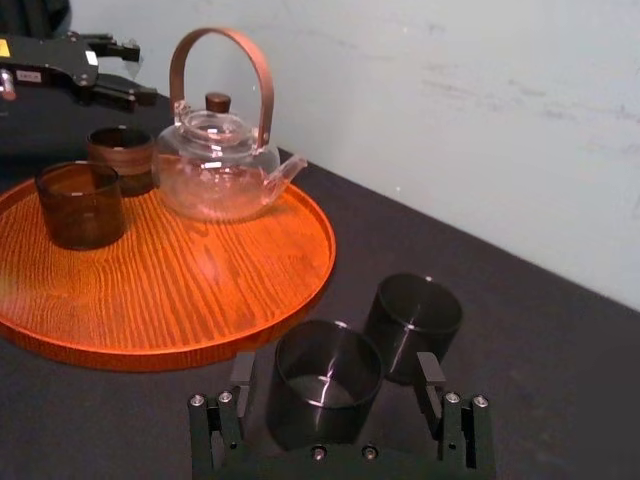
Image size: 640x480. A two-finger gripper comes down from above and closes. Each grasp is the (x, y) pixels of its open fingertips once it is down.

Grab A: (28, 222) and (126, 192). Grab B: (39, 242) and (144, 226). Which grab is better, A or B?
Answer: A

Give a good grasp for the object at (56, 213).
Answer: [[28, 211], [133, 200]]

